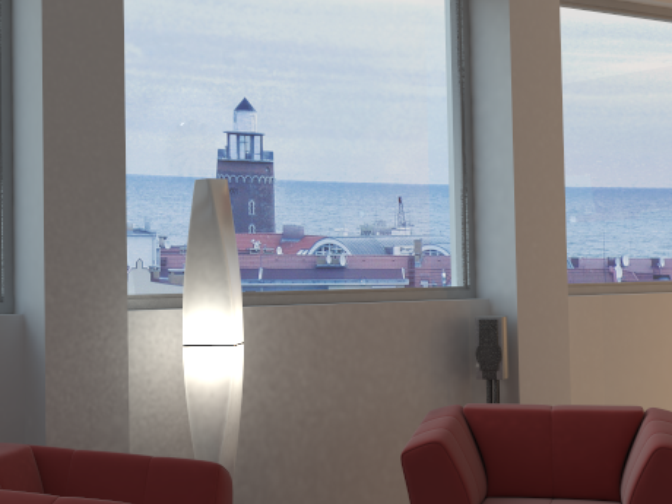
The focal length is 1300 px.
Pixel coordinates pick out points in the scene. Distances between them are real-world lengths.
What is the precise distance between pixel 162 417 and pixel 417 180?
2062mm

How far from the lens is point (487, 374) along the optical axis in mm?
6919

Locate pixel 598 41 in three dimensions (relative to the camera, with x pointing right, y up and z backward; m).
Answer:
(1.58, 1.28, -8.07)

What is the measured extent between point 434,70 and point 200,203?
2.08 m

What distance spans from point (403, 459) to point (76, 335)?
145cm

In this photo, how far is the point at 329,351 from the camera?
653cm

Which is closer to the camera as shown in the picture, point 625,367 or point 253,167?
point 253,167

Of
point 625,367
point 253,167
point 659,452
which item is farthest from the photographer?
point 625,367

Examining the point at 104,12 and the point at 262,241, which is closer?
the point at 104,12

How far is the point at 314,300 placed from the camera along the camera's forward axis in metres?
6.61

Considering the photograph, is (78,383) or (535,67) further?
(535,67)

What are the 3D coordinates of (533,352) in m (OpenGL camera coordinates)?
(1.06, -0.54, -7.16)

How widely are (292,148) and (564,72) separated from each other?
210 cm

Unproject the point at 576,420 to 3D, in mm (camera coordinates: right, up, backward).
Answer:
(1055, -742, -5916)

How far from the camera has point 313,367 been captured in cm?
647

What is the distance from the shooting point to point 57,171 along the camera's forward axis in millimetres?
5375

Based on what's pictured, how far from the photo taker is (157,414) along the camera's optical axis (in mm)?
5890

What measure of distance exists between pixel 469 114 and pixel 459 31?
0.47 meters

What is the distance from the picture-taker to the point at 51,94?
5.36m

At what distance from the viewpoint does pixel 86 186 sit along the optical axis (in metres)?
5.46

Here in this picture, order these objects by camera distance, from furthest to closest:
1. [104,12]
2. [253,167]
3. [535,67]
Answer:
1. [535,67]
2. [253,167]
3. [104,12]

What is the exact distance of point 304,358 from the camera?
6.43 meters

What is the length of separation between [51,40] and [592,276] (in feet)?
12.8
